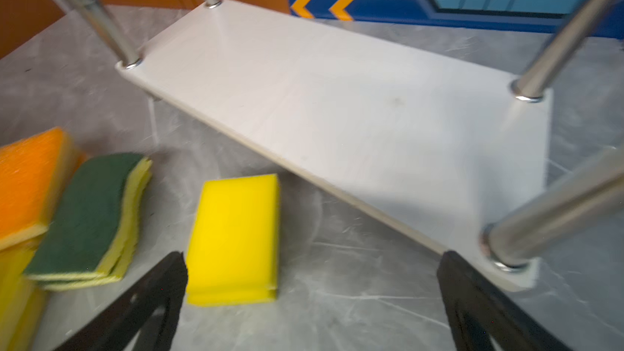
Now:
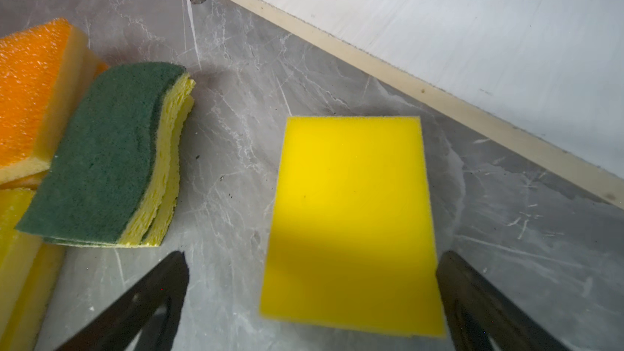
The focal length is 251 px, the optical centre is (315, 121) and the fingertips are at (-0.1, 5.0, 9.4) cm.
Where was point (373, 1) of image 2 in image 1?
[258, 107]
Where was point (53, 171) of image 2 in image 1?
[50, 232]
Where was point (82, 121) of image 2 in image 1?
[71, 196]
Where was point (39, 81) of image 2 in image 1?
[41, 173]
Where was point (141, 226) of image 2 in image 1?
[110, 262]
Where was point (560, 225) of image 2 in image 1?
[370, 228]
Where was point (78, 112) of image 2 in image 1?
[68, 191]
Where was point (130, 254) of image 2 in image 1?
[99, 290]
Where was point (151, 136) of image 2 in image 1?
[119, 202]
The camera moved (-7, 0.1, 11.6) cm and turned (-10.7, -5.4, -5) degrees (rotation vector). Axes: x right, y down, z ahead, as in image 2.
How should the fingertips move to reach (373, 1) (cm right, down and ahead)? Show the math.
Match in image 1: (258, 107)
Lens distortion: small
With the camera's turn undone = (258, 107) rotated by (10.7, 5.4, 5) degrees = (285, 56)
Parallax in x = 285 - 373 = -88 px
Pixels from centre = 285 - 315 = -30 px
Depth = (focal length * move right - pixels from centre * move ahead) / parallax = (251 * (-7) - (-30) * 11.6) / (-88) = (-1757 - (-348)) / (-88) = -1409 / (-88) = 16.0 cm
Right of the camera ≈ 3.7 cm
Down from the camera ≈ -7.2 cm
Offset = (right, down, depth) - fingertips = (3.7, -7.2, 16.0) - (-0.1, 5.0, 9.4) = (3.8, -12.2, 6.6) cm
Between the fingers? no
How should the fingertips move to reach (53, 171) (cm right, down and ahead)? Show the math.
Match in image 1: (50, 232)
Lens distortion: small
With the camera's turn undone = (50, 232) rotated by (10.7, 5.4, 5) degrees = (101, 154)
Parallax in x = 101 - 53 = 48 px
Pixels from centre = 101 - 315 = -214 px
Depth = (focal length * move right - pixels from centre * move ahead) / parallax = (251 * (-7) - (-214) * 11.6) / 48 = (-1757 - (-2482.4)) / 48 = 725.4 / 48 = 15.1 cm
Right of the camera ≈ -15.8 cm
Down from the camera ≈ 2.8 cm
Offset = (right, down, depth) - fingertips = (-15.8, 2.8, 15.1) - (-0.1, 5.0, 9.4) = (-15.7, -2.2, 5.7) cm
Between the fingers? no
